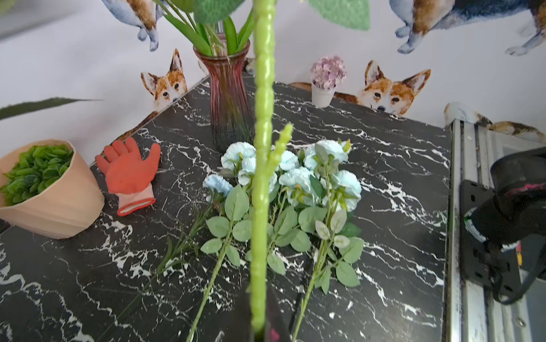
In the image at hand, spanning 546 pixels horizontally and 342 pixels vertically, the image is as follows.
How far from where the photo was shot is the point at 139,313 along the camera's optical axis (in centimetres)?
31.0

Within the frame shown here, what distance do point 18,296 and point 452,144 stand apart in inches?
34.49

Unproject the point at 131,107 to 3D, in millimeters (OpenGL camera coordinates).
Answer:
(-371, 157, -552)

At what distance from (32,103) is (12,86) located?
36mm

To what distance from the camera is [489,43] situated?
1.571 ft

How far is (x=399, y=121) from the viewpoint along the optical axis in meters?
0.592

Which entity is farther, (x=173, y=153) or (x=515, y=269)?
(x=173, y=153)

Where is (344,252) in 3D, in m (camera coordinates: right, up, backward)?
(0.114, -0.123, -0.368)

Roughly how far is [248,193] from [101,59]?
1.410 feet

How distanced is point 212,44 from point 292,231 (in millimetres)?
304

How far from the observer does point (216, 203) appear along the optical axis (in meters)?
0.371

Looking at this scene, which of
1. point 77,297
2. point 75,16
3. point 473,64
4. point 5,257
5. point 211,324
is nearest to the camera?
point 211,324

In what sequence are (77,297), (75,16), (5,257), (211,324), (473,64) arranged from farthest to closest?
(473,64), (75,16), (5,257), (77,297), (211,324)

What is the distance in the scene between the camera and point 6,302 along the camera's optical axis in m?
0.308

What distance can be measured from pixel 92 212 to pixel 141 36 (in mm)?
403

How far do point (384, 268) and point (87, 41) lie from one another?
2.245ft

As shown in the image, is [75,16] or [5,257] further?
[75,16]

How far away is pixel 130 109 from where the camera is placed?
55.2 centimetres

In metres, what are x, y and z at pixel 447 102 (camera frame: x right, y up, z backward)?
(0.434, 0.161, -0.581)

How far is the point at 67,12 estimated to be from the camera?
38.1cm

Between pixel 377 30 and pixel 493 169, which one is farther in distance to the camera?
pixel 377 30

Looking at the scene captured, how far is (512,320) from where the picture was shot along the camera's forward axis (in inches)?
12.97

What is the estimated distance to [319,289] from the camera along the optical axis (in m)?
0.342
